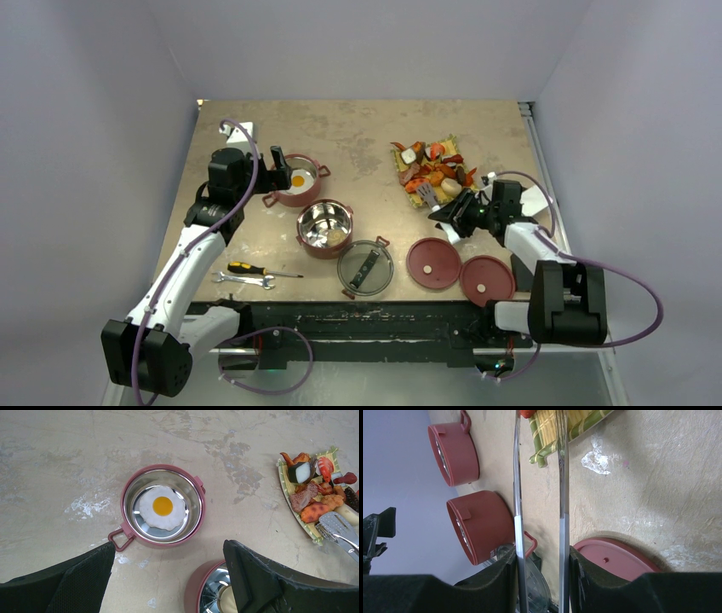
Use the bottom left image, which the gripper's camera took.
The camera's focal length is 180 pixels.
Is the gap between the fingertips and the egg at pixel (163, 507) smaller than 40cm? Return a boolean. true
